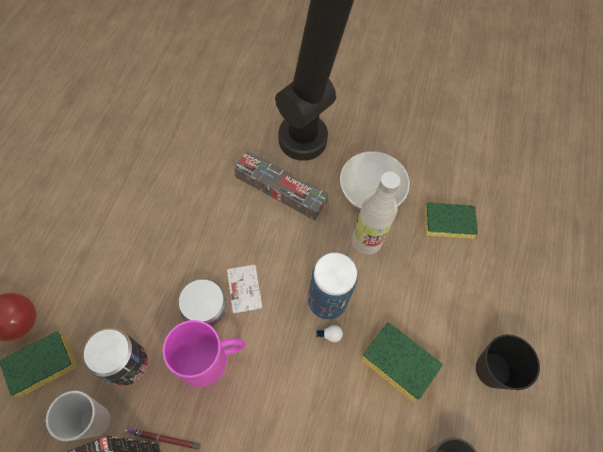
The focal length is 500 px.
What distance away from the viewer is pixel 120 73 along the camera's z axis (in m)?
1.12

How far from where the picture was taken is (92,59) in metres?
1.14

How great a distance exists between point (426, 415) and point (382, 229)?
1.058ft

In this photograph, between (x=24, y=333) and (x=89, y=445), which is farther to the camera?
(x=24, y=333)

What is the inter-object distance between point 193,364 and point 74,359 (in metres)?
0.20

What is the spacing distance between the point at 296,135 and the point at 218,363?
1.550 ft

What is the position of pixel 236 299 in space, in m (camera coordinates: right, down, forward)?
(-0.120, 0.135, 0.910)

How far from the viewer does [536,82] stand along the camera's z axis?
1162mm

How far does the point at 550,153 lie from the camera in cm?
107.6

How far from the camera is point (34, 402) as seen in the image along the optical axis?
2.700ft

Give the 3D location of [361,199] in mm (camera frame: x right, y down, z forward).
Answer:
(121, -54, 1006)

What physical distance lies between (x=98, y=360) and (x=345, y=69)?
2.653 ft

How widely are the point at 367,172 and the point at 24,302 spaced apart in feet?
2.22

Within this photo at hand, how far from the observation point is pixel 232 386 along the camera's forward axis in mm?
846

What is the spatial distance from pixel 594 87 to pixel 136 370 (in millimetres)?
1160

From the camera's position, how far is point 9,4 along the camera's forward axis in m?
1.20

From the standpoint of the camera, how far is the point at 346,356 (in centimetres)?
87.5

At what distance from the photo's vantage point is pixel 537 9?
1.26 m

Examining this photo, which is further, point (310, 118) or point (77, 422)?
point (310, 118)

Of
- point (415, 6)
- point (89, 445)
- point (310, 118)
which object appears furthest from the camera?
point (415, 6)

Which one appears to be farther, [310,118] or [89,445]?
[310,118]

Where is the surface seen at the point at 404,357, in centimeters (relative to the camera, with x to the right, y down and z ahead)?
(17.4, 22.2, 83.9)

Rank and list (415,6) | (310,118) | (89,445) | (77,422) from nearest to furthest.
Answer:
(89,445), (77,422), (310,118), (415,6)
